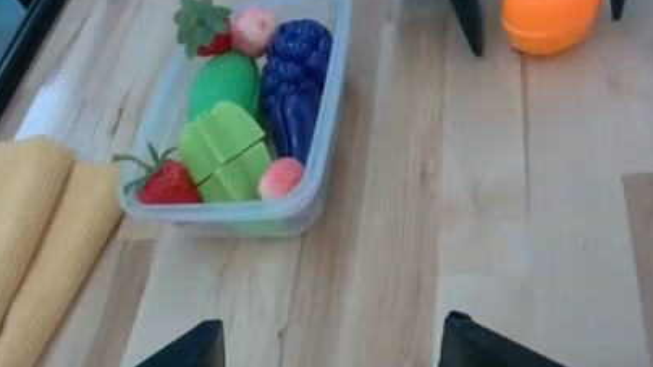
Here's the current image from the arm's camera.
Working left-to-right across the frame, which of the strawberry near (165,186) and the eggplant gets handled last, the eggplant or the strawberry near (165,186)?
Answer: the eggplant
If the strawberry near (165,186) tows the eggplant behind it, which way is the pair heading in the image, right or left?
Answer: left
Reading the picture downward from its upper edge, which comes last, the strawberry near (165,186) or the eggplant?
Answer: the strawberry
